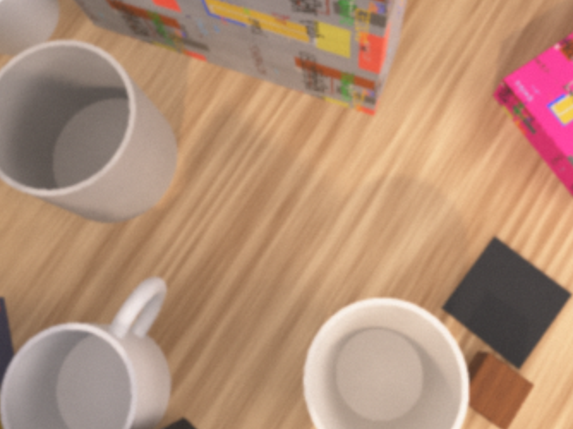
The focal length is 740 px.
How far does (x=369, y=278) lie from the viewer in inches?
19.00

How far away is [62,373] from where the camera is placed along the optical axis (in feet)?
1.591

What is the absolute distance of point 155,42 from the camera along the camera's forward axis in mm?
508

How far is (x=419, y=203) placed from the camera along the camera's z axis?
1.597 ft

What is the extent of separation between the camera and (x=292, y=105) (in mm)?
503

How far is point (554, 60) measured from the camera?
0.457 m

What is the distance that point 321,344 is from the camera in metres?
0.410
